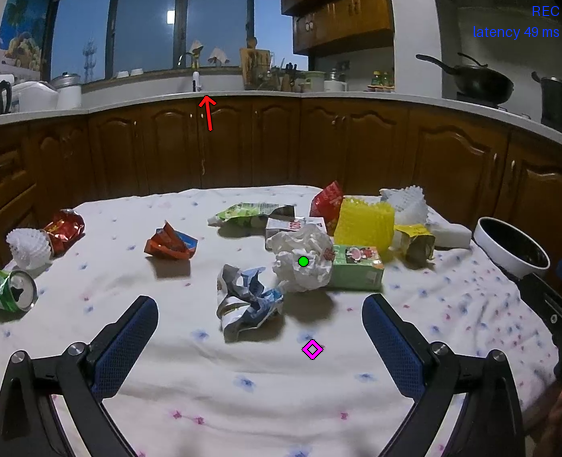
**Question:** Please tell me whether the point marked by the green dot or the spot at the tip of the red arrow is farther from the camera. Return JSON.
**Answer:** {"estimate": "spot at the tip of the red arrow"}

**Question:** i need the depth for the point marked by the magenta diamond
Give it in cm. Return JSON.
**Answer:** {"estimate_cm": 19.8}

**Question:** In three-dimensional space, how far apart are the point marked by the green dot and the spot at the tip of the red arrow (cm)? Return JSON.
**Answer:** {"estimate_cm": 146.2}

